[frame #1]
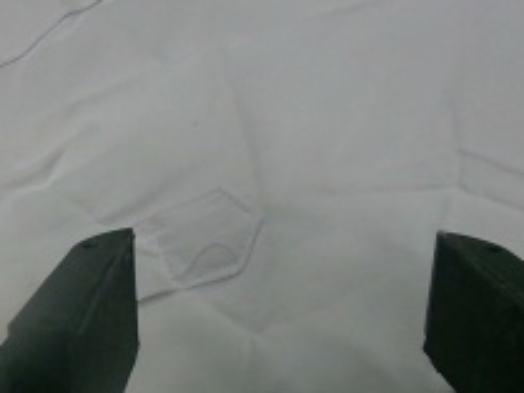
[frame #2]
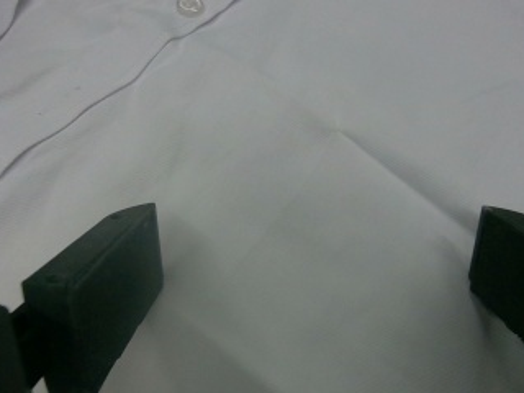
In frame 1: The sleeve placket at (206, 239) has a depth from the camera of 15.0 cm.
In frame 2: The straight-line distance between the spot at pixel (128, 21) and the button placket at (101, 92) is 4.0 cm.
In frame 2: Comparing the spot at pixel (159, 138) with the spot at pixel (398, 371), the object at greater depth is the spot at pixel (159, 138).
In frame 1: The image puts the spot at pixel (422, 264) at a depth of 14.8 cm.
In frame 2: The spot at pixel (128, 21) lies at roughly 15.5 cm from the camera.
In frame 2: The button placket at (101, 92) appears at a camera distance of 13.7 cm.
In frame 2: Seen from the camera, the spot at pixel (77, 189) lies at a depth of 12.0 cm.
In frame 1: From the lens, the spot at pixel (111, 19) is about 19.3 cm away.
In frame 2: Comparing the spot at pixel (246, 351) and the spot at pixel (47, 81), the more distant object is the spot at pixel (47, 81).
